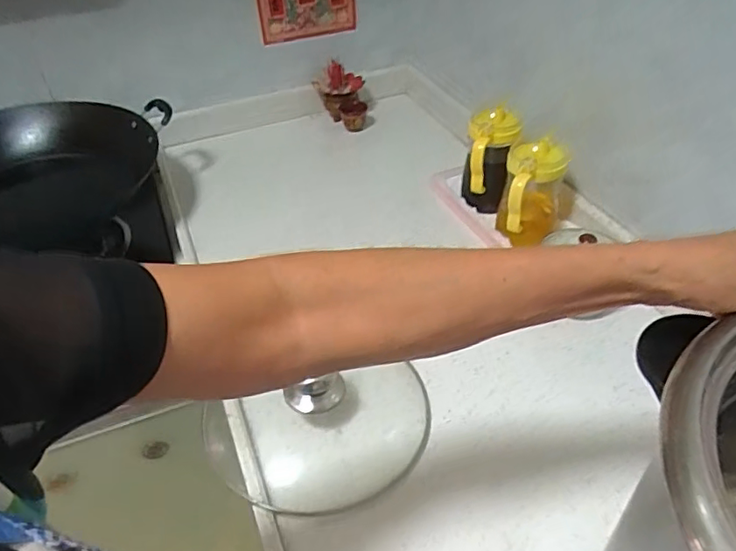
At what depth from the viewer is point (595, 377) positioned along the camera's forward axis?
2.262 feet

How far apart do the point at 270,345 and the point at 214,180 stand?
0.965 m

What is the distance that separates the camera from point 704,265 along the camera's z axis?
0.318 metres

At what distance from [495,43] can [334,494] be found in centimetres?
97.2

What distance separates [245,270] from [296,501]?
14.29 inches

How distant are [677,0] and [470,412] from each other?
0.507 metres

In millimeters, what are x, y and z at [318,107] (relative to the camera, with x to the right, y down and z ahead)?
(-108, -364, 1240)

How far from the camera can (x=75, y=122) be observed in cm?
103.4

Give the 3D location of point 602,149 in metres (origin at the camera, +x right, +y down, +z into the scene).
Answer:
(0.338, -0.181, 0.837)

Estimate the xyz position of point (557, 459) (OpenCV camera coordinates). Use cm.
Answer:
(20.1, 19.5, 61.1)

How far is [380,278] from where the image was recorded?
1.026 feet

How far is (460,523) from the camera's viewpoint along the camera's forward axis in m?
0.558

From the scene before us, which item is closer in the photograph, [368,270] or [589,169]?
[368,270]

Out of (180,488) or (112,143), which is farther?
(180,488)

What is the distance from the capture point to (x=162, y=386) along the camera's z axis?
0.880 feet

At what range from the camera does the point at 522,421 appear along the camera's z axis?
642 mm

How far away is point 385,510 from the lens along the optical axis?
56.8 cm

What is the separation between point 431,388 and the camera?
0.682m

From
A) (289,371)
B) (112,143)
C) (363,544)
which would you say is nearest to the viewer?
(289,371)

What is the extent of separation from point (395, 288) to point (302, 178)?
101.7cm

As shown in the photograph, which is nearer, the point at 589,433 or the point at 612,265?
the point at 612,265

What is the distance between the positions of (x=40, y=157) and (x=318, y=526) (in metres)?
0.859

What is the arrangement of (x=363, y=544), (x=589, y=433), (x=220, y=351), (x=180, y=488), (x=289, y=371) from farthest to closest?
(x=180, y=488) > (x=589, y=433) > (x=363, y=544) > (x=289, y=371) > (x=220, y=351)
